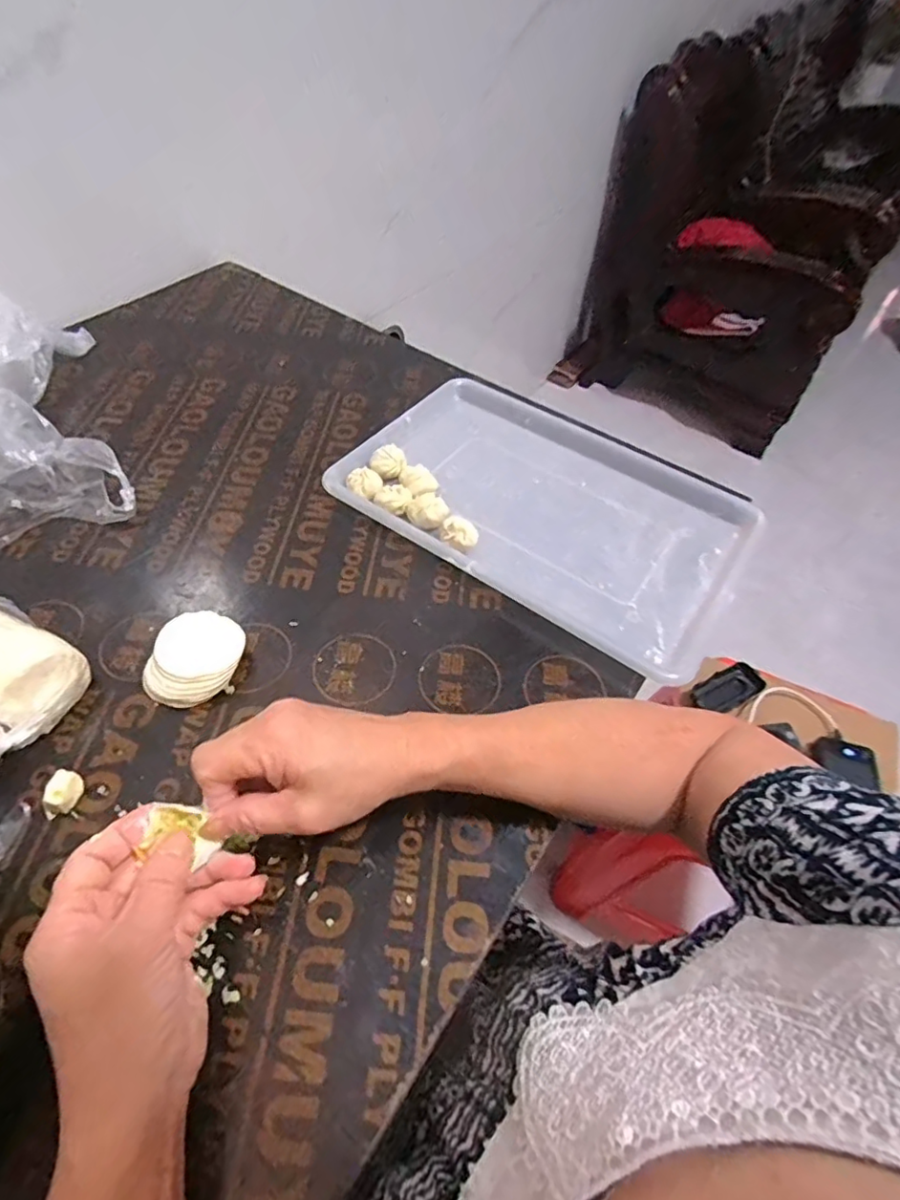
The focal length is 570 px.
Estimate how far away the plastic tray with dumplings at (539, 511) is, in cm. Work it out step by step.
Edge pixels: (332, 464), (702, 635)
Real size ≈ 39.9 cm
Size in pixels = √((702 − 332)² + (635 − 464)²) = 408 px
Depth = focal length × real size ÷ size in pixels = 570 × 39.9 ÷ 408 = 55.7 cm
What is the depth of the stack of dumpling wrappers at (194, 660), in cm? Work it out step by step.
Edge pixels: (147, 660), (241, 660)
Real size ≈ 7.0 cm
Size in pixels = 241 − 147 = 94 px
Depth = focal length × real size ÷ size in pixels = 570 × 7.0 ÷ 94 = 42.4 cm
